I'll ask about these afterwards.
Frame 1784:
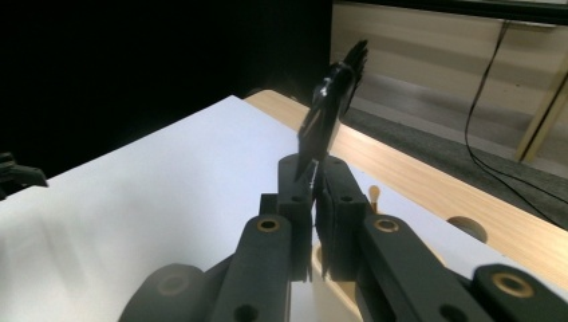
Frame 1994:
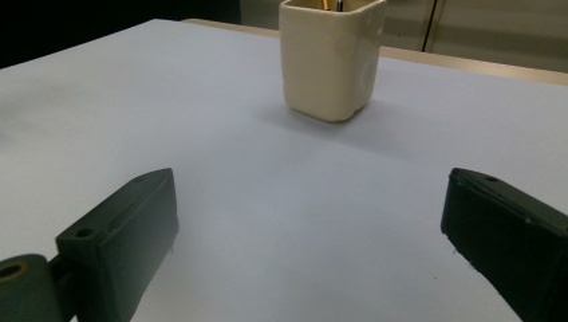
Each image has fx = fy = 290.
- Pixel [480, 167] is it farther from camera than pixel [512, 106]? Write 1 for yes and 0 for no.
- 0
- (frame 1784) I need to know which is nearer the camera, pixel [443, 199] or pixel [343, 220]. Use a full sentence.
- Comparing pixel [443, 199] with pixel [343, 220], the nearer to the camera is pixel [343, 220].
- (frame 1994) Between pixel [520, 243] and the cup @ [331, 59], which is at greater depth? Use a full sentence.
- Between pixel [520, 243] and the cup @ [331, 59], the object deeper in the scene is the cup @ [331, 59].
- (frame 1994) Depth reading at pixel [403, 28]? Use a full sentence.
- The camera depth at pixel [403, 28] is 1377 millimeters.
